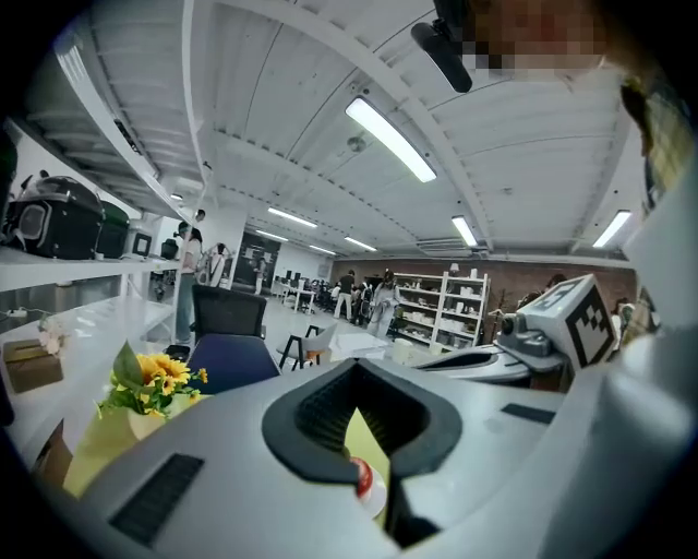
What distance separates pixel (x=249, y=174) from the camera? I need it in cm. Around 261.1 centimetres.
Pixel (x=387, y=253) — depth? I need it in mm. Estimated at 5282 millimetres.
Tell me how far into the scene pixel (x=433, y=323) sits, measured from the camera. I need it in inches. The camera is 150.4 inches from pixel (x=433, y=323).
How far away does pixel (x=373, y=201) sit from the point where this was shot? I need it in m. The camera is 3.081 metres from pixel (x=373, y=201).
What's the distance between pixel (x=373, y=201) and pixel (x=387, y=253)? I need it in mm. Best guess: 2438 millimetres.
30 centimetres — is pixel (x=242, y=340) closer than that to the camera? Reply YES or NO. NO.
